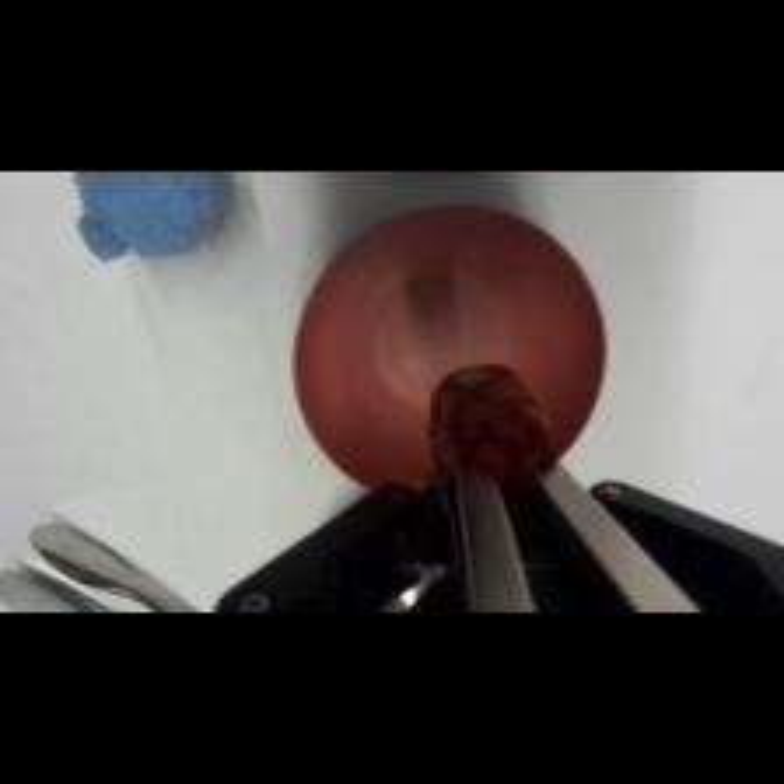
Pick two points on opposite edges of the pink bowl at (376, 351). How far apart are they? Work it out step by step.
Real size ~ 16.8 cm
Edge pixels: (296, 372), (601, 309)
Size in the image = sqrt((601 - 296)**2 + (372 - 309)**2) = 311 px
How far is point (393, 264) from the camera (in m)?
0.26
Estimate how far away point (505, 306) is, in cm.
27.4
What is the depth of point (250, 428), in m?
0.31
